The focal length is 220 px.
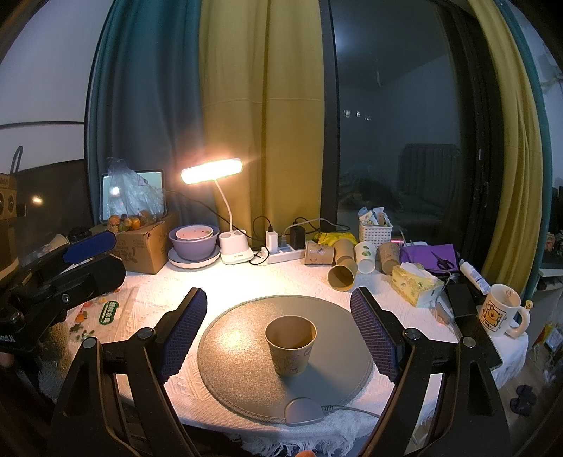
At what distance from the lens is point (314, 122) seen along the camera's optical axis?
0.632m

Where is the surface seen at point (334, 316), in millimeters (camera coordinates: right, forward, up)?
(115, 422, -181)

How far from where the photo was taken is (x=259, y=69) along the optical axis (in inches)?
21.58

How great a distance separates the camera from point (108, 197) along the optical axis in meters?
0.550

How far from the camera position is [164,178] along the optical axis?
0.691m

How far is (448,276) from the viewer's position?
1.481 feet

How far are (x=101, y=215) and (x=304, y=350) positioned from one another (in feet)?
2.374

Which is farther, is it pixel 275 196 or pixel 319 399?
pixel 275 196

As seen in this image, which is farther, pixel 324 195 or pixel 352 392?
pixel 324 195

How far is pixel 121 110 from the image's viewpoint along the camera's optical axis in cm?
58.6

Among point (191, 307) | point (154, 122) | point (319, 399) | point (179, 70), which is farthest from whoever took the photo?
point (154, 122)

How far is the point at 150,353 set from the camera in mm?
63

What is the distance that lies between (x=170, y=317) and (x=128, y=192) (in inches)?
26.60

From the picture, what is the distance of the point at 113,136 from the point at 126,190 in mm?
302

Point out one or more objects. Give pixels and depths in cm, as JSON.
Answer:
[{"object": "tissue box", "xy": [415, 283], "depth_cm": 41.8}, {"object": "mat", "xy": [232, 355], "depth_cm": 32.9}]

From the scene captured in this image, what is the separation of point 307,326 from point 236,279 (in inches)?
12.32

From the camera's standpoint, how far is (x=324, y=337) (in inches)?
14.52

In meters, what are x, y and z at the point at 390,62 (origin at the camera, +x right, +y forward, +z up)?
(0.525, 0.684, 0.798)
